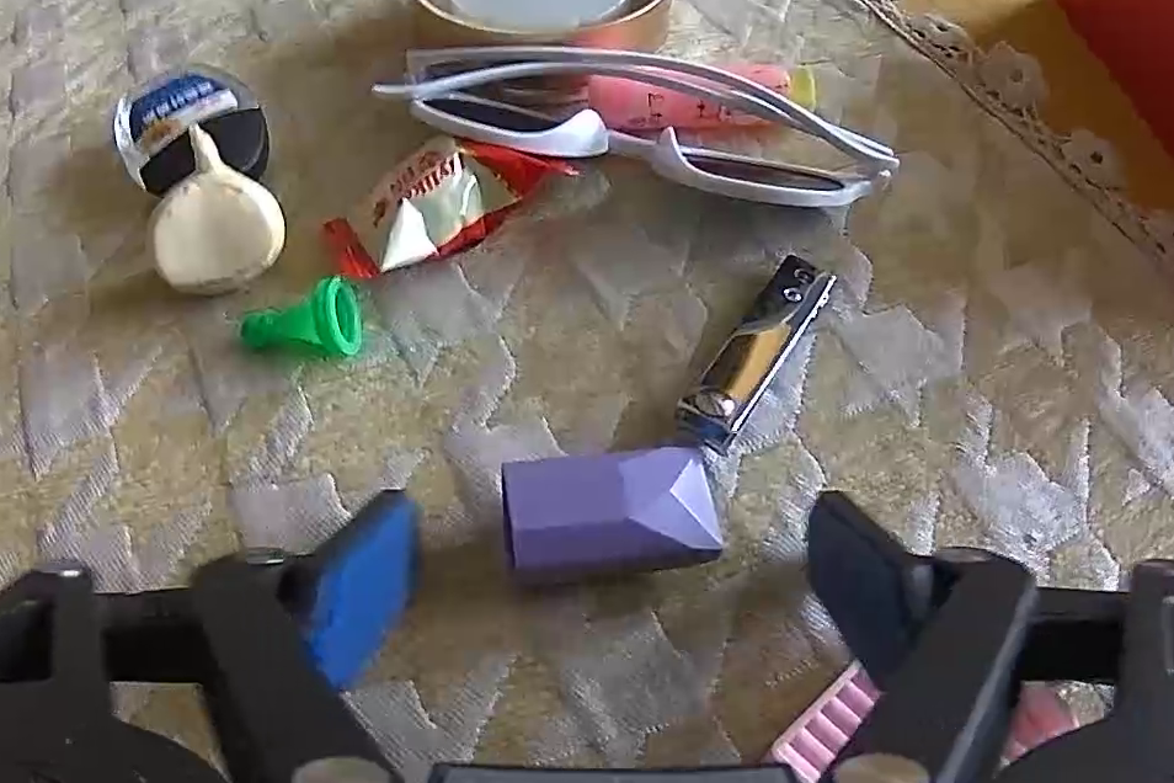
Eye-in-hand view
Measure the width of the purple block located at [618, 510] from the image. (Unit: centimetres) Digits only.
2.1
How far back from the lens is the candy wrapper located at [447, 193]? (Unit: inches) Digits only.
8.0
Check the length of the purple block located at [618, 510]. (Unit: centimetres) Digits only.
3.6
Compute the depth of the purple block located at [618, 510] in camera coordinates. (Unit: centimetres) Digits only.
15.0
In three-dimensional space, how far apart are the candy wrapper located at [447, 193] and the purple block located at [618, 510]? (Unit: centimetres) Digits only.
8.8
